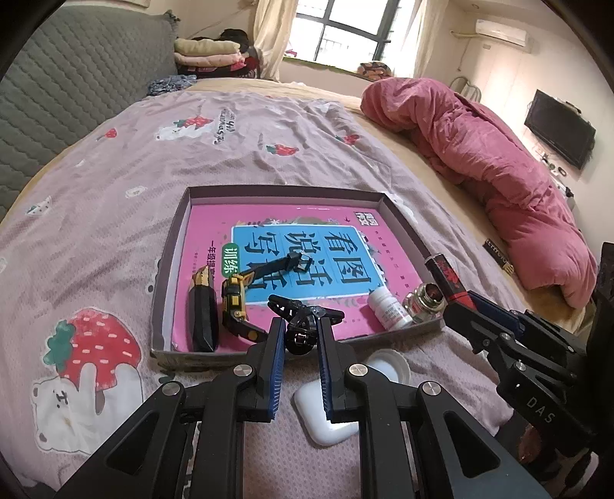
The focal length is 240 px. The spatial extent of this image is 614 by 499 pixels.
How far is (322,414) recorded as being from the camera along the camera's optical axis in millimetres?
158

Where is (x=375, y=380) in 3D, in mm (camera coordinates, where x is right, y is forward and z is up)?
(25, 73, -41)

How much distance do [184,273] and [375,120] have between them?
1058mm

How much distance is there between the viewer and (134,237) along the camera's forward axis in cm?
23.5

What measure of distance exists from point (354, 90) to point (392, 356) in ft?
10.364

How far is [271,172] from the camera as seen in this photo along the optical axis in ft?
1.305

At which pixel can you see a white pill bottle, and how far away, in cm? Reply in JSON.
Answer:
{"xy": [386, 309], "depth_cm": 21.2}

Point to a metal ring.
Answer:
(424, 303)

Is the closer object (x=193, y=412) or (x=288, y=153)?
(x=193, y=412)

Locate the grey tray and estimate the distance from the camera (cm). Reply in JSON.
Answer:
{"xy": [284, 192], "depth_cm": 32.6}

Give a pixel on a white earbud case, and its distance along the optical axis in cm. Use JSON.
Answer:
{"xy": [314, 417], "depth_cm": 15.6}

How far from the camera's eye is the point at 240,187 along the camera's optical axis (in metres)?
0.305

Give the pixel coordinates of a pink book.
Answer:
[308, 251]

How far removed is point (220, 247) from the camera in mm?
259

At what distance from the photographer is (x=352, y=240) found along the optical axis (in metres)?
0.309

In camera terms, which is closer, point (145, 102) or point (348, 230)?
point (348, 230)

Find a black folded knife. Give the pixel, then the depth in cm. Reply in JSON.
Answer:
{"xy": [202, 307], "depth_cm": 18.1}

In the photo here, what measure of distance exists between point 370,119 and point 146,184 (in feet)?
3.344

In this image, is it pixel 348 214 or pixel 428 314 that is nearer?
pixel 428 314

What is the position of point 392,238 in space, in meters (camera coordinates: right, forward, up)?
(0.131, 0.329, 0.037)

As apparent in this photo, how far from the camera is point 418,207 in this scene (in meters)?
0.435

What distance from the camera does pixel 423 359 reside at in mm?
218

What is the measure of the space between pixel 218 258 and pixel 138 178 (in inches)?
9.60
